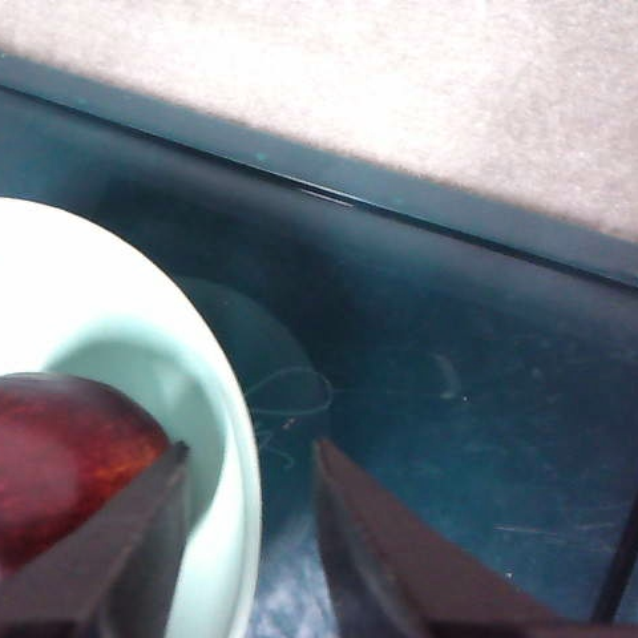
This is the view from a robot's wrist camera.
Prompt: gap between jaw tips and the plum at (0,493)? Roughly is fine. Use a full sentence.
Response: From the fingertips, the distance to the plum at (0,493) comes to 48 mm.

